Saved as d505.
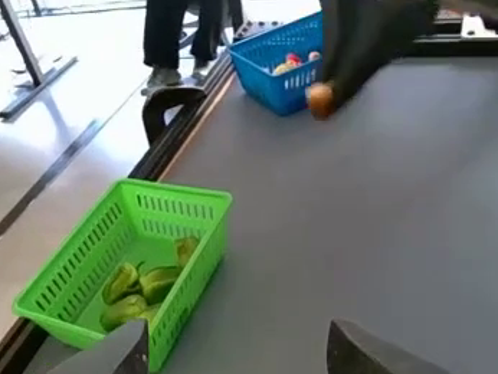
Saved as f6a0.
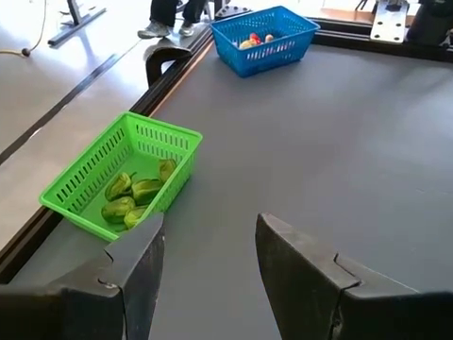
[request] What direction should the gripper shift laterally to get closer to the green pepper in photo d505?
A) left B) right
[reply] A
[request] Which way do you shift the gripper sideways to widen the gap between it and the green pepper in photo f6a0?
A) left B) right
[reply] B
